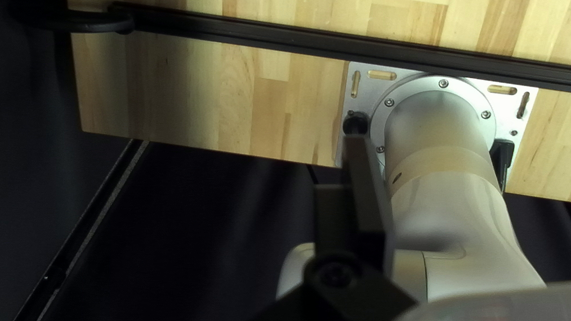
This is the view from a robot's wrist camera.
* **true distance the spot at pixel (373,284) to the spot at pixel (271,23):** 507 millimetres.
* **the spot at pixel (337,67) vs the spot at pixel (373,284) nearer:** The spot at pixel (373,284).
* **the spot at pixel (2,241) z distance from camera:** 701 millimetres.
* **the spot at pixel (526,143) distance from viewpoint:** 617 millimetres.
